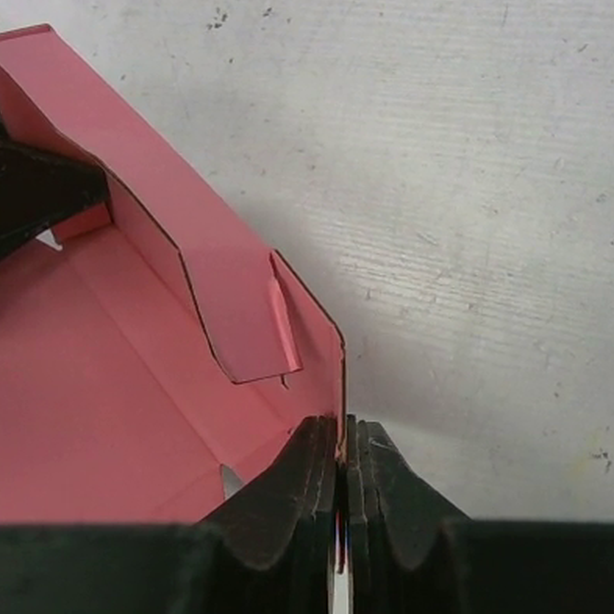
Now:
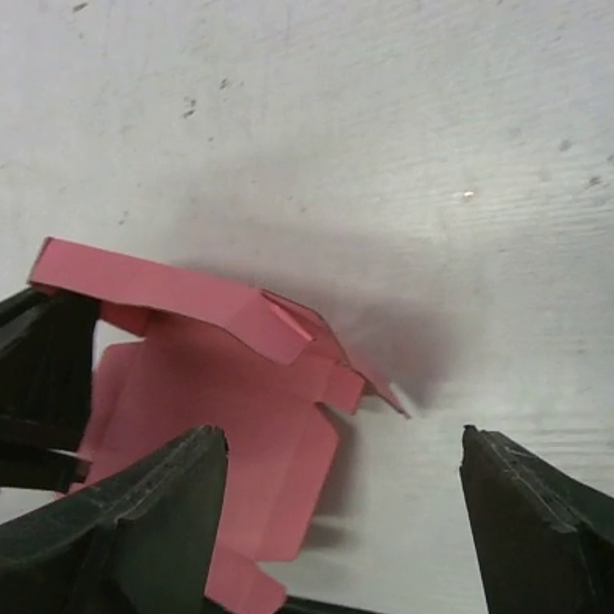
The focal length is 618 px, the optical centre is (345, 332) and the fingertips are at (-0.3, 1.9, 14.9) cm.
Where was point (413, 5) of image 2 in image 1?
[497, 18]
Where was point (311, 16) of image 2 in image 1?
out of view
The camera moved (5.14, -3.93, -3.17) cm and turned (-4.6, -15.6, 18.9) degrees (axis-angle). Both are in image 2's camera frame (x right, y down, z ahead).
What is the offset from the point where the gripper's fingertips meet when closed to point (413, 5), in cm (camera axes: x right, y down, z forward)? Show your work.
Same point in image 1: (497, 18)
Lens distortion: small
With the camera's turn undone = (497, 18) rotated by (4.6, 15.6, -18.9) degrees = (562, -146)
Disparity in y = -146 - 5 = -151 px
Pixels from centre = -146 - 332 = -478 px
Depth = (focal length · move down - pixels from centre · move ahead) / disparity = (618 · (-3.93) - (-478) · (-3.17)) / (-151) = (-2428.74 - 1515.26) / (-151) = -3944 / (-151) = 26.1 cm
Right of the camera = (x - centre x) · depth / focal length = (413 - 345) · 26.1 / 618 = 2.9 cm
Down from the camera = (y - centre y) · depth / focal length = (5 - 332) · 26.1 / 618 = -13.8 cm
Offset = (right, down, depth) - fingertips = (2.9, -13.8, 26.1) - (-0.3, 1.9, 14.9) = (3.2, -15.7, 11.2) cm
Would closing now pinch that exact spot? no
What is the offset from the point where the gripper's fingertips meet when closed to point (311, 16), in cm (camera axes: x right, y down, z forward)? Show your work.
Same point in image 1: out of view, so can't triangulate
Estimated depth ≈ 28.5 cm
Right of the camera = (x - centre x) · depth / focal length = (311 - 345) · 28.5 / 618 = -1.6 cm
Down from the camera = (y - centre y) · depth / focal length = (16 - 332) · 28.5 / 618 = -14.6 cm
Offset = (right, down, depth) - fingertips = (-1.6, -14.6, 28.5) - (-0.3, 1.9, 14.9) = (-1.3, -16.5, 13.6) cm
Would closing now pinch that exact spot? no
